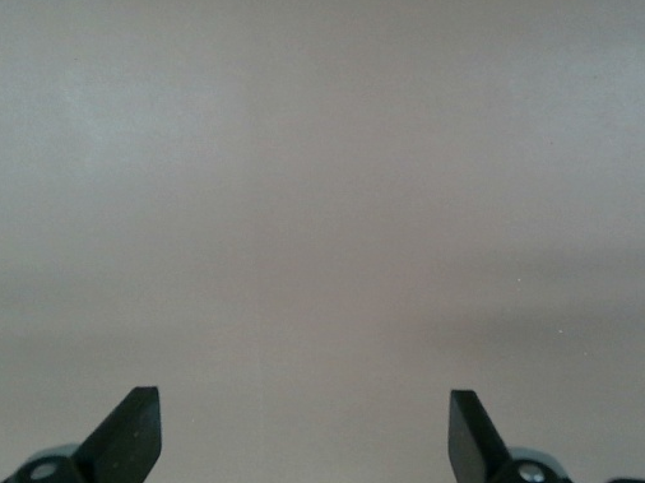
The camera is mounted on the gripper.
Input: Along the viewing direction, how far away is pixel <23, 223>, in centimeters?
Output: about 57.2 cm
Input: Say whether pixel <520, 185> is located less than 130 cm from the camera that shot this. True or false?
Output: true
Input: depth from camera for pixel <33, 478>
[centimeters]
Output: about 10.7 cm
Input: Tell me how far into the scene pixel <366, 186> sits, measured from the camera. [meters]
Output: about 0.550 m
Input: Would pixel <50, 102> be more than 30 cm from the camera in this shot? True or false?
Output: true
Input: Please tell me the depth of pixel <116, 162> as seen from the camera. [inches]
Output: about 21.9 in
